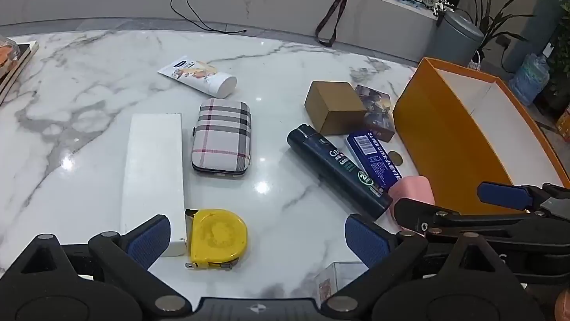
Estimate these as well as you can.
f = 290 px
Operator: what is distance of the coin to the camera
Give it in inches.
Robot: 14.5 inches
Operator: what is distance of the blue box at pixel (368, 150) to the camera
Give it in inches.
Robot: 13.6 inches
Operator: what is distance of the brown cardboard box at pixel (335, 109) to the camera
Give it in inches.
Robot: 13.4 inches
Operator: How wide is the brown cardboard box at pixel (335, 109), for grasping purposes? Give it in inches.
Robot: 3.1 inches
